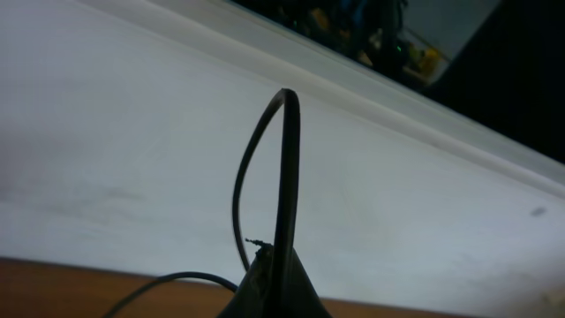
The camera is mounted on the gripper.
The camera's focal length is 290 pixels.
1. What's the depth to the spot at <307, 174>?
Options: 4.9 inches | 7.9 inches | 12.8 inches
12.8 inches
2. What's the depth to the spot at <327, 129>?
Options: 23.6 inches | 5.4 inches | 11.3 inches | 2.6 inches
11.3 inches
3. What's the depth to the spot at <444, 197>?
Options: 61.2 inches | 30.2 inches | 7.4 inches | 14.9 inches
14.9 inches
4. What's the depth to the spot at <274, 58>?
Options: 4.4 inches | 9.4 inches | 20.1 inches | 43.2 inches
9.4 inches
5. What's the depth to the spot at <95, 87>?
Options: 16.2 inches | 9.2 inches | 50.1 inches | 28.5 inches
9.2 inches
6. What's the depth to the spot at <465, 208>?
Options: 15.8 inches | 25.0 inches | 39.8 inches | 9.9 inches
15.8 inches
7. The spot at <472, 293> is how far from the camera?
Options: 3.7 inches | 12.9 inches | 6.9 inches | 24.2 inches
24.2 inches
8. Kindly provide the distance between the spot at <472, 293> and the spot at <444, 197>.
Options: 7.2 inches | 15.4 inches | 33.1 inches
15.4 inches
